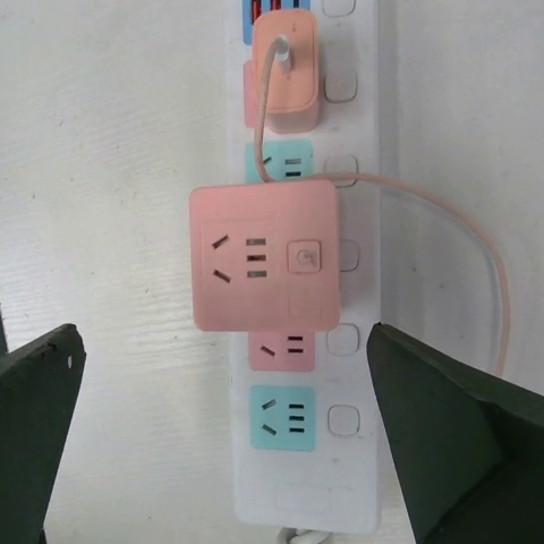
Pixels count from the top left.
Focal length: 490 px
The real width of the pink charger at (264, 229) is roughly 5.8 centimetres.
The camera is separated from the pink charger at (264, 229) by 19.1 centimetres.
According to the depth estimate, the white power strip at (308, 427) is 24.8 centimetres from the camera.
